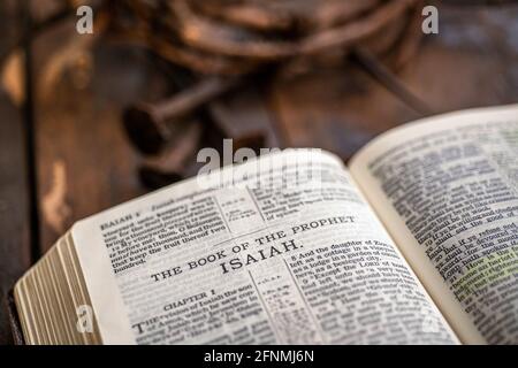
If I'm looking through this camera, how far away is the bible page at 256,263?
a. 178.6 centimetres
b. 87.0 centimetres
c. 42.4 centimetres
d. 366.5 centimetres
c
